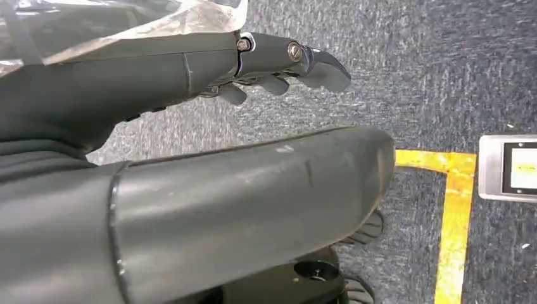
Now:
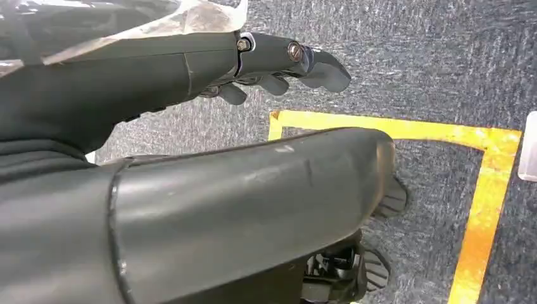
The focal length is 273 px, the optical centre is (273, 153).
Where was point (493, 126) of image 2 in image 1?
[452, 151]
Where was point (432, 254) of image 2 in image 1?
[412, 276]
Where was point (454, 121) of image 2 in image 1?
[417, 147]
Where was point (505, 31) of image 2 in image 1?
[451, 65]
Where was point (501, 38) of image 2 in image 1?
[448, 72]
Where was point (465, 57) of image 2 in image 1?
[419, 89]
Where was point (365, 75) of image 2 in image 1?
[331, 107]
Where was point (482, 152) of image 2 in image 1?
[445, 175]
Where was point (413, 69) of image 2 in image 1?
[376, 101]
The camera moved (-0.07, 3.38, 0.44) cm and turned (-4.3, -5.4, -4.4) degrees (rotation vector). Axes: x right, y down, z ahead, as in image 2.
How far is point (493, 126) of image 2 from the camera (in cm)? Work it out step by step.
Same point in image 1: (452, 151)
Lens distortion: small
With the camera's turn undone = (452, 151) rotated by (4.3, 5.4, 4.4) degrees = (492, 145)
Disparity in y = 145 − 126 = 19 px
Pixels from centre = 145 − 153 = -8 px
Depth = (focal length × move down − pixels from centre × move ahead) / disparity = (273 × 3.38 − (-8) × 0.44) / 19 = (922.74 − (-3.52)) / 19 = 926.26 / 19 = 48.8 cm
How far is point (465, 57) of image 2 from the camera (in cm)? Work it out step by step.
Same point in image 1: (419, 89)
Lens distortion: small
With the camera's turn undone = (419, 89) rotated by (4.3, 5.4, 4.4) degrees = (463, 76)
Disparity in y = 76 − 57 = 19 px
Pixels from centre = 76 − 153 = -77 px
Depth = (focal length × move down − pixels from centre × move ahead) / disparity = (273 × 3.38 − (-77) × 0.44) / 19 = (922.74 − (-33.88)) / 19 = 956.62 / 19 = 50.3 cm
